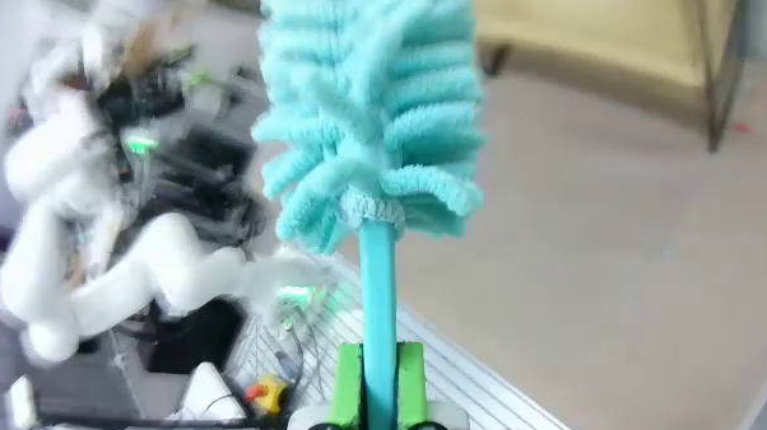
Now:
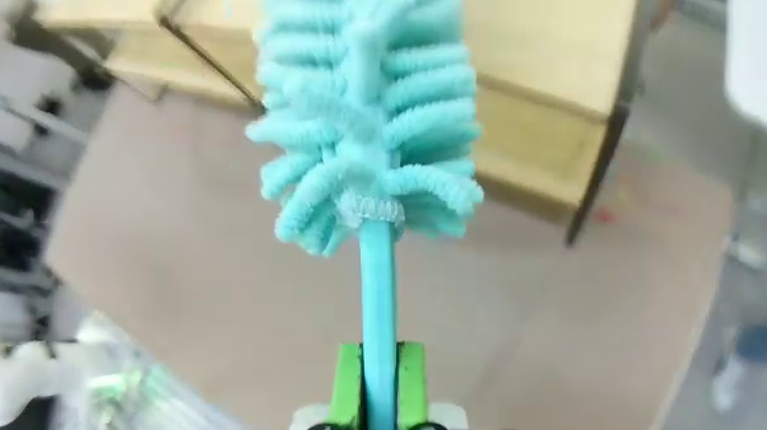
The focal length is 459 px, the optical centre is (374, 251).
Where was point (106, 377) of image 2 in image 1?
[294, 288]
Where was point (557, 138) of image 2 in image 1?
[684, 38]
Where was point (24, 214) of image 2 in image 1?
[223, 168]
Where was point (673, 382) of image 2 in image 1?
out of view
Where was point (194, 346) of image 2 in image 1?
hidden
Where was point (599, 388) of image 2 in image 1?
[740, 288]
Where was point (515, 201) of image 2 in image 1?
[666, 114]
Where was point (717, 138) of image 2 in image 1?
out of view
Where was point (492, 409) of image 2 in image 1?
[642, 301]
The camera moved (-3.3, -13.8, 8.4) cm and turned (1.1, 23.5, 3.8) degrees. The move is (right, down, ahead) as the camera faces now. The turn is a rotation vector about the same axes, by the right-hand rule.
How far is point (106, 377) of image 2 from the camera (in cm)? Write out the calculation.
In image 1: (294, 288)
Lens distortion: too large to triangulate
Estimated depth ≈ 85.6 cm
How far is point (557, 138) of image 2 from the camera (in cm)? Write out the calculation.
In image 1: (684, 38)
Lens distortion: too large to triangulate
Estimated depth ≈ 42.0 cm
